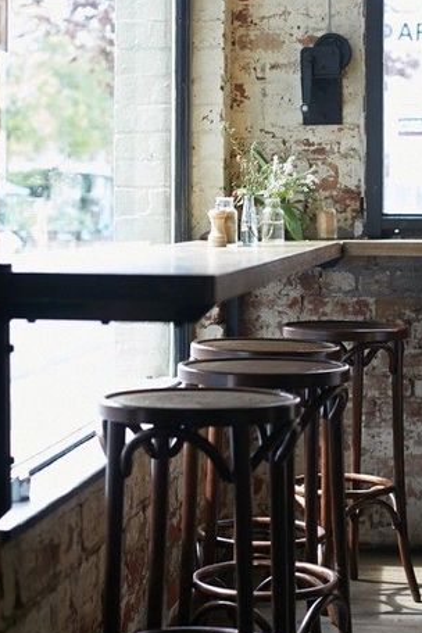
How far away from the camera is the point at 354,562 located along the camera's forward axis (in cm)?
506

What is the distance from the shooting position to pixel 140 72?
4.97 meters

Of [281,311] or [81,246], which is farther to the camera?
[281,311]

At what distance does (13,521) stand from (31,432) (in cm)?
62

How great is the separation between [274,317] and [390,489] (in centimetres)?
118

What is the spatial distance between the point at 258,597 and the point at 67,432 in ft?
2.75

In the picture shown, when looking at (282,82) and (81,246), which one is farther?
(282,82)

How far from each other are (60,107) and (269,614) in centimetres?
197

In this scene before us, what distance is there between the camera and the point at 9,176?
307cm

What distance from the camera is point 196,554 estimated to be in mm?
3949

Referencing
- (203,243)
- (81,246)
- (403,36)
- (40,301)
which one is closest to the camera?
(40,301)

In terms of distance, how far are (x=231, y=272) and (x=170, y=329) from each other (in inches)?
95.9

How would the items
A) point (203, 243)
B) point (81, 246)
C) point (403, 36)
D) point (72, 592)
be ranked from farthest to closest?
point (403, 36) → point (203, 243) → point (81, 246) → point (72, 592)

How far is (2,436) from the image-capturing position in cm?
254

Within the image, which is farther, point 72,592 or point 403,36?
point 403,36

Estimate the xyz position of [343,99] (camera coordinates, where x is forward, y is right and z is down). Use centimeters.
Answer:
(563, 55, -90)

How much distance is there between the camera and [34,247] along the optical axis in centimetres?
328

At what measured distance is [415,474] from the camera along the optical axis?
5.58 m

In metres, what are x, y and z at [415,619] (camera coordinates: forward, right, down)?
(4.55, 0.68, 1.01)

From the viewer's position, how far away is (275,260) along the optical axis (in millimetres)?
3257

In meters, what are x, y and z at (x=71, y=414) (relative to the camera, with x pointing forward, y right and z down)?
(3.70, -0.38, 0.26)

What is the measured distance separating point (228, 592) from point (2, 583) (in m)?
0.77

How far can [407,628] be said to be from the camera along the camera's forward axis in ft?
14.6
